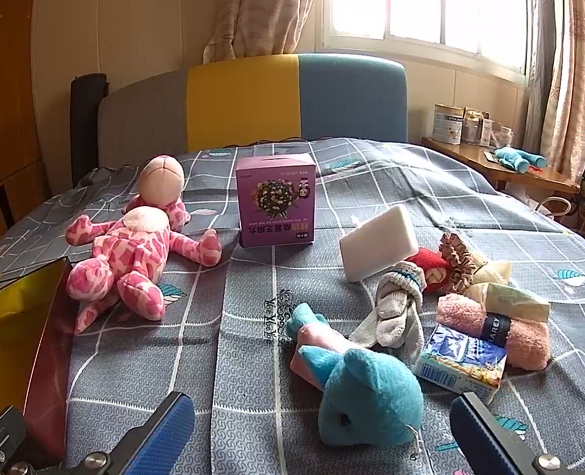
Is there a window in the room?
Yes, there is.
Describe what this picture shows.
A robot gripper faces a bed with a grey patterned cover, on which plush toys, a purple box, a rolled pink towel and other small items are spread out.
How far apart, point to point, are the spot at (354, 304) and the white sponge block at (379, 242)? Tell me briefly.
Roughly 7.1 cm.
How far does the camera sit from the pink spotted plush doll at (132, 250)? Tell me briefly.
Somewhere near 32.4 cm.
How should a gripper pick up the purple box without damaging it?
Grip it by two opposite sides with gentle, even pressure so the cardboard doesn't crumple.
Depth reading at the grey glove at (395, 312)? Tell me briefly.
Looks like 26.3 cm.
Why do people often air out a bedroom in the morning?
Letting in fresh air clears out the moisture and stale air that build up overnight.
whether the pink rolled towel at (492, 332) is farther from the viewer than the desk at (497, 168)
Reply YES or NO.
NO
